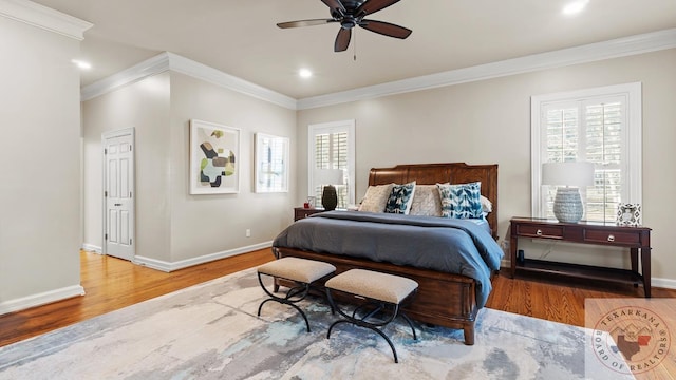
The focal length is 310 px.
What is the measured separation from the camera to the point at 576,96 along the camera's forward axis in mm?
3820

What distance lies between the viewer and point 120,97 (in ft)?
15.5

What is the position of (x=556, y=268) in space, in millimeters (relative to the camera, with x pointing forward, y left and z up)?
(3602, -2543, -917)

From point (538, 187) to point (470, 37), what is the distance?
2085 millimetres

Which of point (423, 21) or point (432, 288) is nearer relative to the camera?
point (432, 288)

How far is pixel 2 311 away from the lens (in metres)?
2.75

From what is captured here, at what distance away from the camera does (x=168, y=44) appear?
12.2ft

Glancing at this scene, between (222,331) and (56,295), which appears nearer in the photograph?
(222,331)

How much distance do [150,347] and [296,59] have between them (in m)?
3.58

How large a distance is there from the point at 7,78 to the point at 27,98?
20 cm

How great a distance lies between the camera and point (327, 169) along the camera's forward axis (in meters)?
5.43

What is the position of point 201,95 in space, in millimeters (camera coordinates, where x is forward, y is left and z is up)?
(4461, 1975, 1365)

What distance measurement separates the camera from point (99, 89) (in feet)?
16.4

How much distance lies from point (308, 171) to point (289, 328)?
3865 mm

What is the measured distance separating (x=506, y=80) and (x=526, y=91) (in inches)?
11.9

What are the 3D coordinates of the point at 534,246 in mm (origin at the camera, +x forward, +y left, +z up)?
(4051, -2583, -741)

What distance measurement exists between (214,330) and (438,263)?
5.99 ft

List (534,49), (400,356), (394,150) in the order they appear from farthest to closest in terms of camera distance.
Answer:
(394,150) → (534,49) → (400,356)

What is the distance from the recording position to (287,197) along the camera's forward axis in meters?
6.06

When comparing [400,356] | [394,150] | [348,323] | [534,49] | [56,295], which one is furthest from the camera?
[394,150]

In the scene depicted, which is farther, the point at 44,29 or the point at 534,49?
the point at 534,49

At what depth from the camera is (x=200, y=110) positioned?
14.6 ft

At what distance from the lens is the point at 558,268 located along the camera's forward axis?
3.60 m
